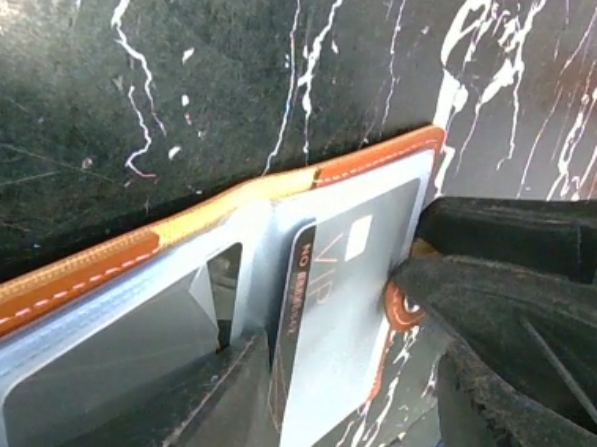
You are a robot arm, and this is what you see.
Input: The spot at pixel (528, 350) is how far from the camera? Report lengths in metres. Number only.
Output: 0.162
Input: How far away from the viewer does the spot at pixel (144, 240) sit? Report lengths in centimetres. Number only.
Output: 10.4
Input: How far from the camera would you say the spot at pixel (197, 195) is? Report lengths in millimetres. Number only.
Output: 119
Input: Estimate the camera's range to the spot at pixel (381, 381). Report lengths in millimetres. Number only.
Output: 248
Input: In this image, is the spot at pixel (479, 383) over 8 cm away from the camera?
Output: Yep.
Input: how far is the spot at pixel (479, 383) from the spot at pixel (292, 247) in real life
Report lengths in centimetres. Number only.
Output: 4.8
